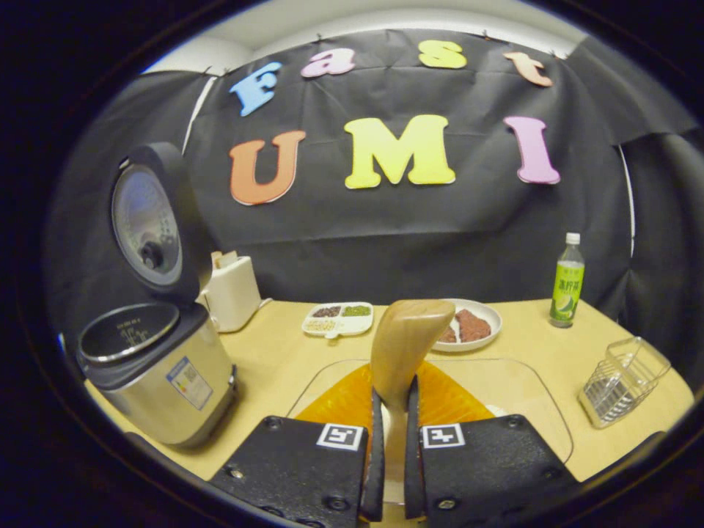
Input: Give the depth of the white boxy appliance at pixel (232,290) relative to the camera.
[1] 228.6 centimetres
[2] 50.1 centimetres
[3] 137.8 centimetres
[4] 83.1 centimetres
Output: 2
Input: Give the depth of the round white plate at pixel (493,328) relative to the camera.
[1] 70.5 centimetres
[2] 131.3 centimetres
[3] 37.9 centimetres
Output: 3
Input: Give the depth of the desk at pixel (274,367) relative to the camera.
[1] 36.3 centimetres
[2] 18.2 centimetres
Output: 1
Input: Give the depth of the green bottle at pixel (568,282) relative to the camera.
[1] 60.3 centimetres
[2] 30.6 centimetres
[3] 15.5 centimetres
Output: 2
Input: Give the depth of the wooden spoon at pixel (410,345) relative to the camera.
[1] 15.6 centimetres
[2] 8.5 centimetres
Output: 2
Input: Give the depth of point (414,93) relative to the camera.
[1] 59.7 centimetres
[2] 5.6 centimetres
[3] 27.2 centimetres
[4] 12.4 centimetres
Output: 1
